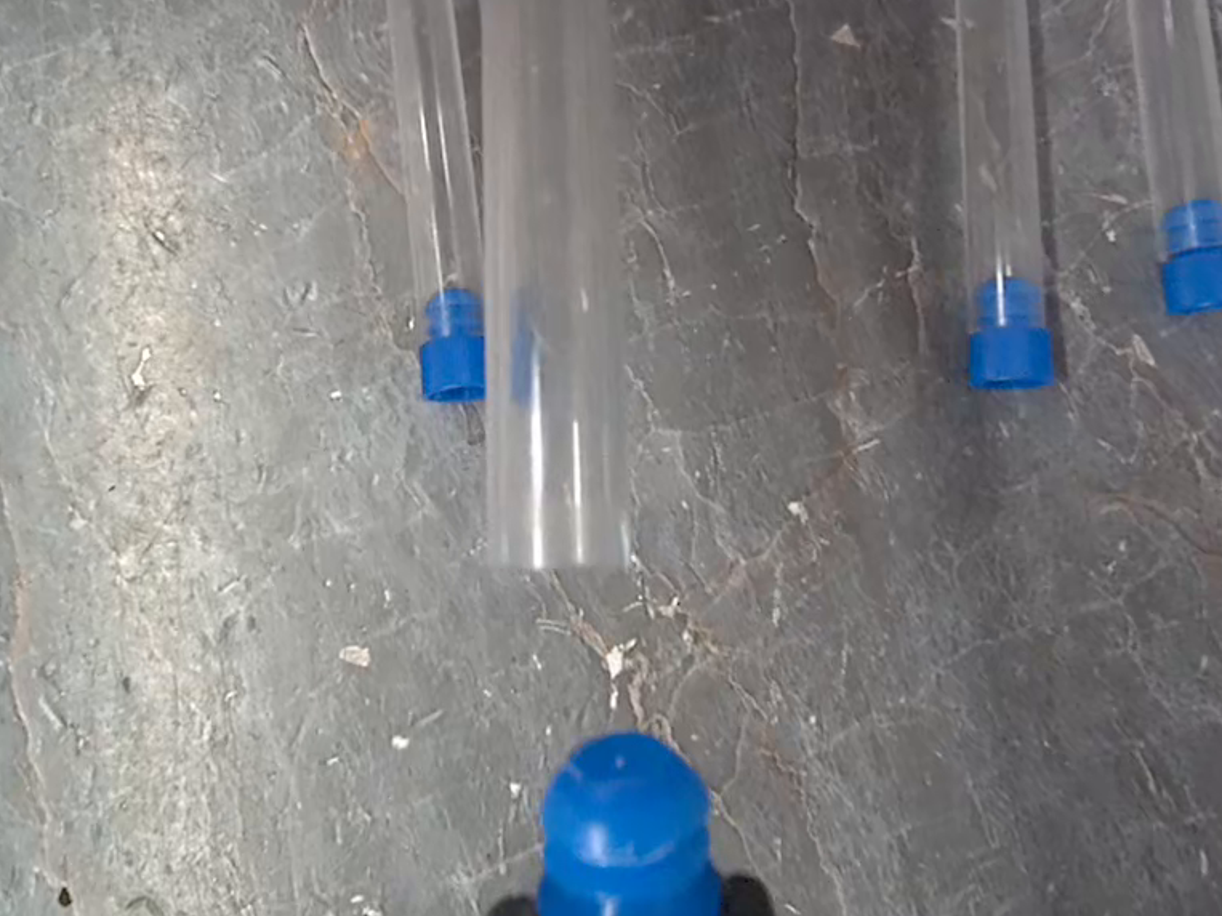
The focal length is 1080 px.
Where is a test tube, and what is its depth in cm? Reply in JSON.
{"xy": [1203, 265], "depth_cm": 21.8}
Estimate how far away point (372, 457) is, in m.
0.231
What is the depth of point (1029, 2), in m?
0.238
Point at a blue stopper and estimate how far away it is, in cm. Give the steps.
Pixel: (627, 899)
Opposite edges: (538, 905), (719, 905)
Apparent span = 719 - 538 = 181 px
Actual span ~ 1.5 cm
Distance from the camera = focal length * actual span / apparent span = 1080 * 1.5 / 181 = 9.0 cm
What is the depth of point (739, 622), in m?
0.224
